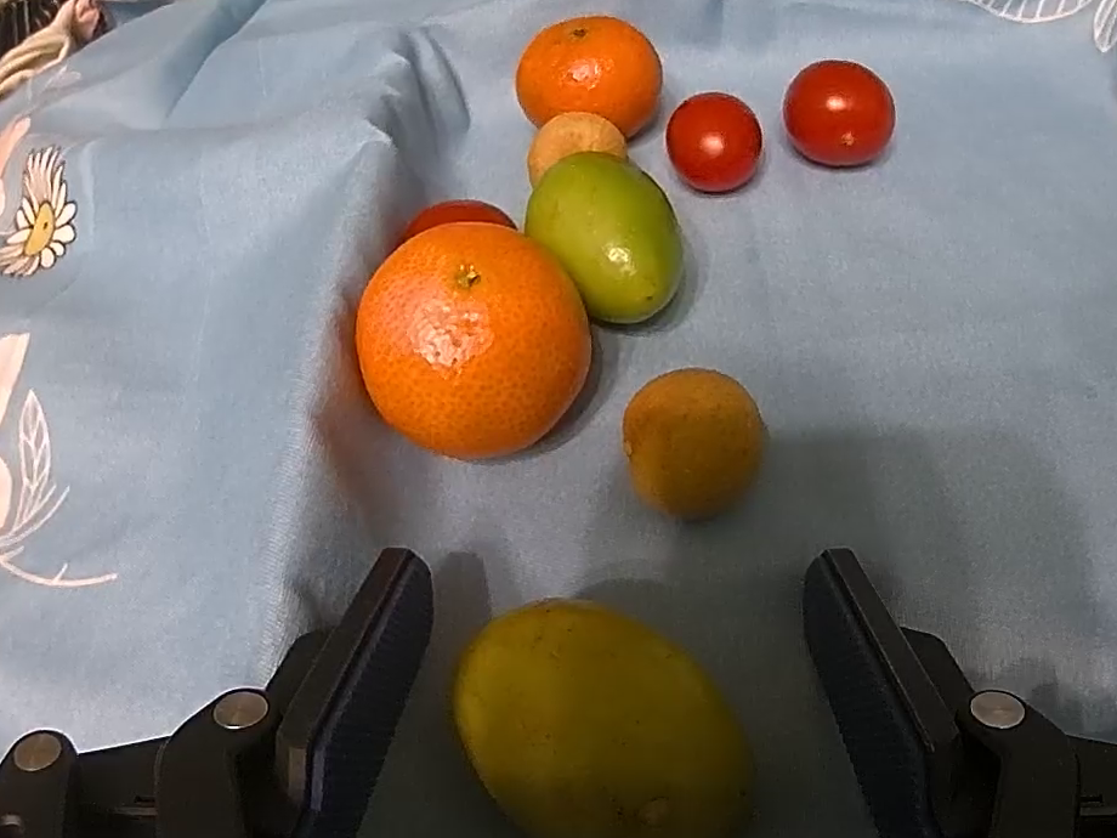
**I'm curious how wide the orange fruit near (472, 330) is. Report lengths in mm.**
43 millimeters.

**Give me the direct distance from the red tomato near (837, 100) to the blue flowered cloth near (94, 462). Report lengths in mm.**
213 millimeters.

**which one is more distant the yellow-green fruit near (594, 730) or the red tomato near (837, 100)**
The red tomato.

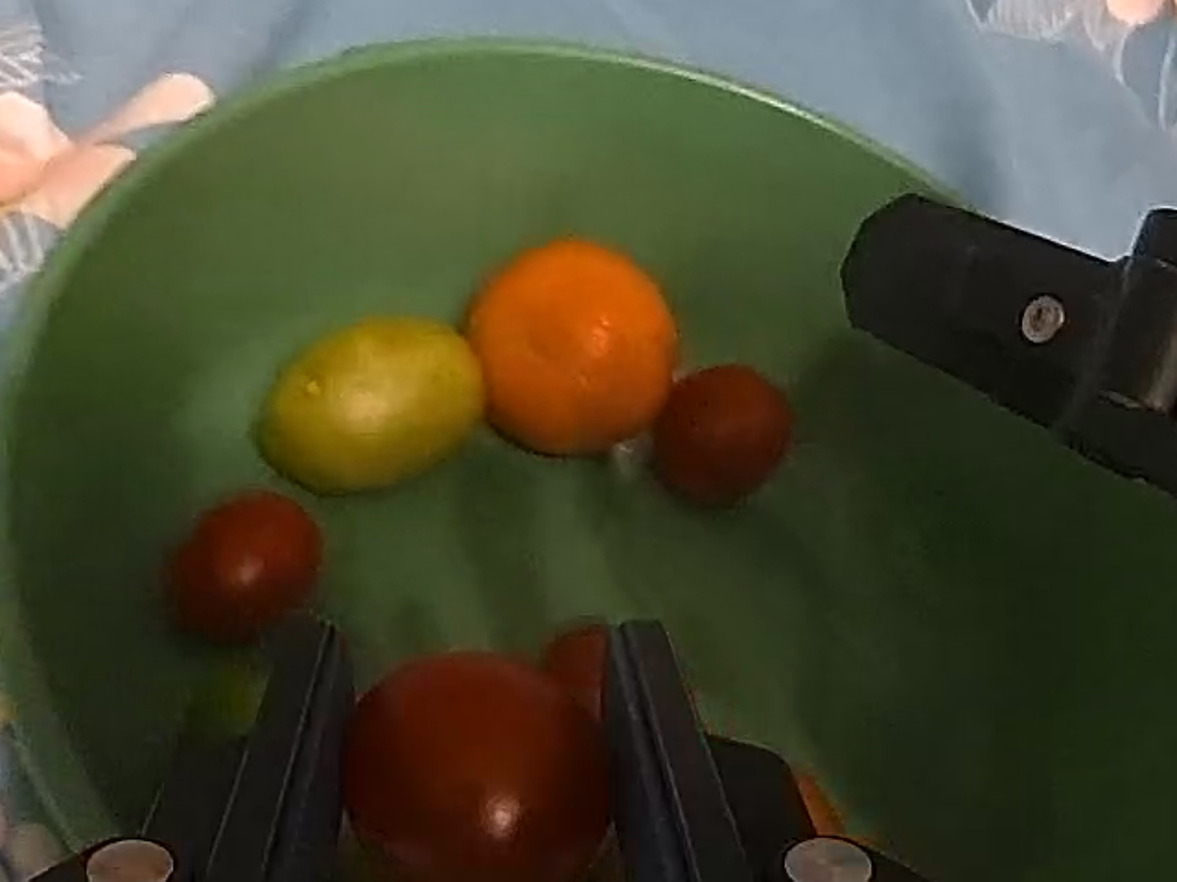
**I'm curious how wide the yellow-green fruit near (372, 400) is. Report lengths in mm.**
32 millimeters.

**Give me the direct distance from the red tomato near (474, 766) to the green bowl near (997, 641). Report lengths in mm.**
155 millimeters.

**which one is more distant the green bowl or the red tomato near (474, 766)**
The green bowl.

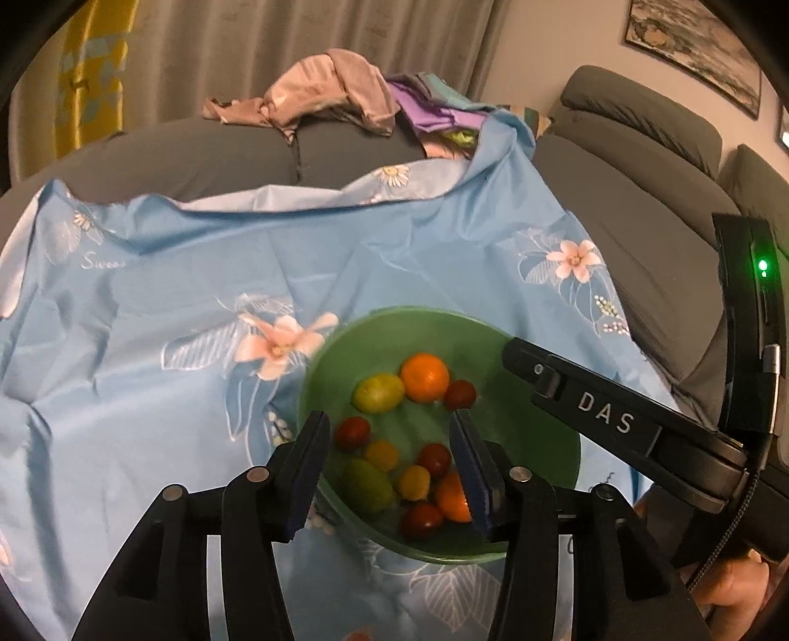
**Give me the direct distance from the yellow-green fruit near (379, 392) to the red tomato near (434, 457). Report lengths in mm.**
69 millimeters.

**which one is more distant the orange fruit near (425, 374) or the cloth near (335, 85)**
The cloth.

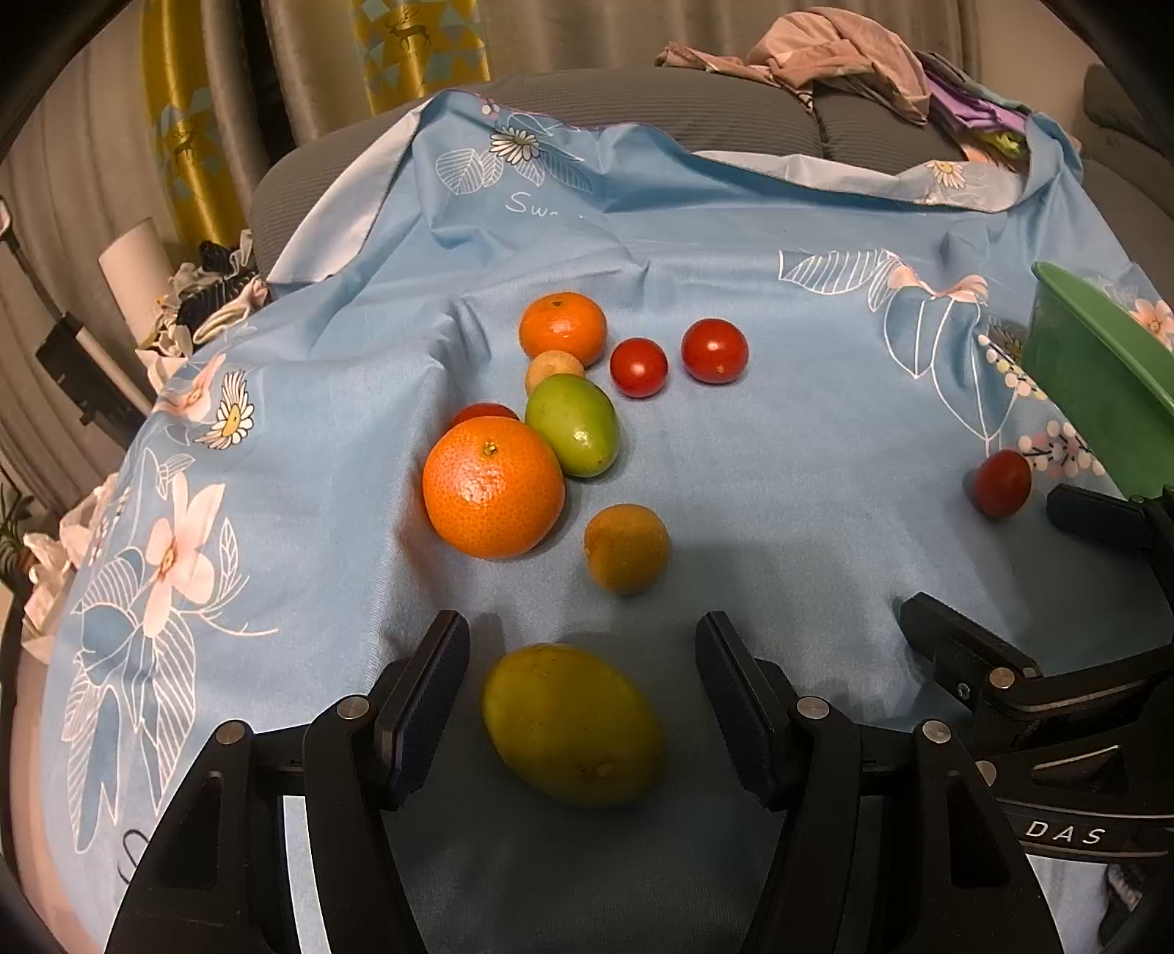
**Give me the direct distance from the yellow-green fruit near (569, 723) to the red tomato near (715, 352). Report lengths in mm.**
158 millimeters.

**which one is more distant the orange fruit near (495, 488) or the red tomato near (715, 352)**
The red tomato.

